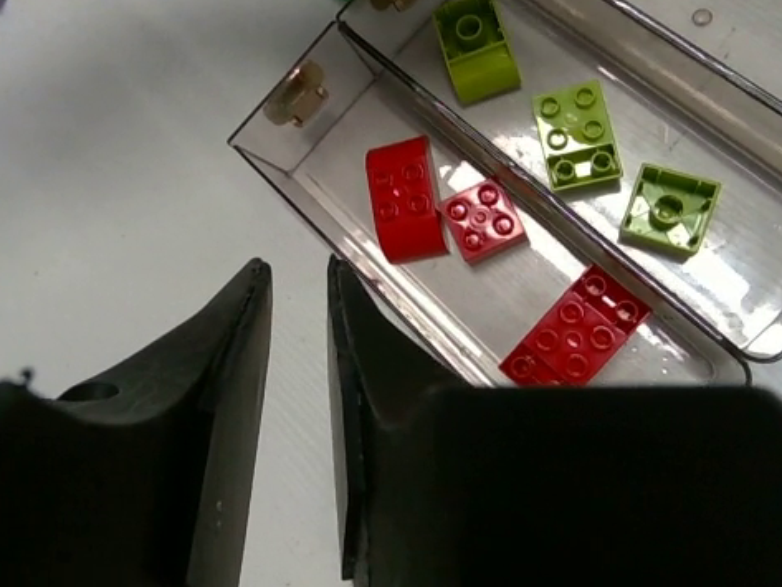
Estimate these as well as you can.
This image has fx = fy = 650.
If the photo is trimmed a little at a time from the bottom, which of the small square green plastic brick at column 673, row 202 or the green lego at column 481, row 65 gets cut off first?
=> the small square green plastic brick
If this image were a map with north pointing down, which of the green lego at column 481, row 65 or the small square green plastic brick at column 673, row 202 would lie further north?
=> the small square green plastic brick
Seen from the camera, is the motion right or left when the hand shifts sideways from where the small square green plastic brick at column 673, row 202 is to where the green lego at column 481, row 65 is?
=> left
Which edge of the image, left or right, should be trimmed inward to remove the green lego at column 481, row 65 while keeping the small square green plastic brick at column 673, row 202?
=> left
